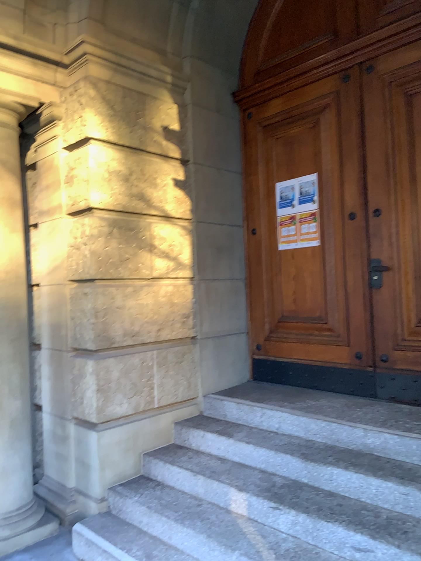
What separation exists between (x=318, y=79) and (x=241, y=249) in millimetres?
1614

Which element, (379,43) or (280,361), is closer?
(379,43)

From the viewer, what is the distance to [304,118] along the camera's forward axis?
13.0 feet

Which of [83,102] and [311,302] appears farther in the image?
[311,302]

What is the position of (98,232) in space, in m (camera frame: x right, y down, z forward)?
(-0.80, -0.31, 3.38)

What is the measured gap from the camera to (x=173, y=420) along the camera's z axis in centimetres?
377

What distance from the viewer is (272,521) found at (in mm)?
2613

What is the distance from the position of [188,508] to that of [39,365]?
1685 mm

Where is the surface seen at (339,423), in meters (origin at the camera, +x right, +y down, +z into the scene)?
(0.85, 0.98, 3.05)

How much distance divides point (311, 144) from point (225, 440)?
2.48 m

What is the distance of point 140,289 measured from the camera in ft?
11.9

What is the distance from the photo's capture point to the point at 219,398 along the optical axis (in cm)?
388

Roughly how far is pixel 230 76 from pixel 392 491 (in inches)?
144

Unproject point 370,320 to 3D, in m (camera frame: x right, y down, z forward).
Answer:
(1.23, 0.35, 3.57)

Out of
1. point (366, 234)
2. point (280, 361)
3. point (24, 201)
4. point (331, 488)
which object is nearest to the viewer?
point (331, 488)

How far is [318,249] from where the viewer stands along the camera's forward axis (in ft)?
12.7

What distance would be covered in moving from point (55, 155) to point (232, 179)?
5.29 ft

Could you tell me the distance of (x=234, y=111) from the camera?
175 inches

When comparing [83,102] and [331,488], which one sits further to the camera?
[83,102]

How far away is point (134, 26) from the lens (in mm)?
3762

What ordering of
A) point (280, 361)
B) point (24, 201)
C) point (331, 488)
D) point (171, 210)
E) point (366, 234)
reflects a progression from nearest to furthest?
point (331, 488) → point (24, 201) → point (366, 234) → point (171, 210) → point (280, 361)

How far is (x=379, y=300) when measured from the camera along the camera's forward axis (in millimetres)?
3516

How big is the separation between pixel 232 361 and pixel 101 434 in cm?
143
